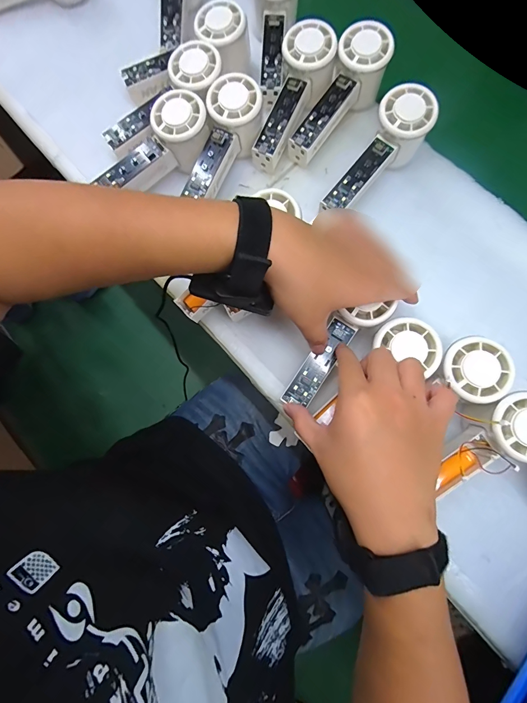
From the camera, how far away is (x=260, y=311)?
28.1 centimetres

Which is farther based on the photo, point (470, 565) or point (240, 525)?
point (240, 525)

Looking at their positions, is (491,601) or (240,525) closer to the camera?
(491,601)

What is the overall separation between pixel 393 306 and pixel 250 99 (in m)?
0.258

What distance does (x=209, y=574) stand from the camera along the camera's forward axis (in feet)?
1.048

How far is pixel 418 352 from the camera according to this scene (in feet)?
0.965

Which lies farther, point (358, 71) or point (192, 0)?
point (192, 0)

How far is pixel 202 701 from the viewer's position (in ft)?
0.719

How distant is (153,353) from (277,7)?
899 millimetres

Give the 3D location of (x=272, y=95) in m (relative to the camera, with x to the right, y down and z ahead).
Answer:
(0.011, -0.297, 0.394)

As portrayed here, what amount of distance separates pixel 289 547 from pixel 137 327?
0.819 meters

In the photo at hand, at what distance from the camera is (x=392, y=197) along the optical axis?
396mm

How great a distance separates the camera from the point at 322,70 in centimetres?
37.5

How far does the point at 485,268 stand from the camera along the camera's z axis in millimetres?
394

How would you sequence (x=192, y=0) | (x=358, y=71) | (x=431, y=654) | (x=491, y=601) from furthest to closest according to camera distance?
(x=192, y=0) > (x=358, y=71) > (x=491, y=601) > (x=431, y=654)

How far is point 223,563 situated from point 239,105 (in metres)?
0.462

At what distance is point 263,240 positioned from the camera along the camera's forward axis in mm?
218

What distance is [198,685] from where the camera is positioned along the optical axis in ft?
0.737

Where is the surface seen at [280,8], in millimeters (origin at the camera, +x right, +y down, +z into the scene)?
(20, -394, 391)

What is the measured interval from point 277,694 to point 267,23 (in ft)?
2.168

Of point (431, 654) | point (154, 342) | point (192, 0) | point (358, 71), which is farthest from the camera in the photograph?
point (154, 342)

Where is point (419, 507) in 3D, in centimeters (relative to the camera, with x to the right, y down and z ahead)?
(10.1, 10.1, 22.0)

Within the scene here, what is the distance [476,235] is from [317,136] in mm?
218
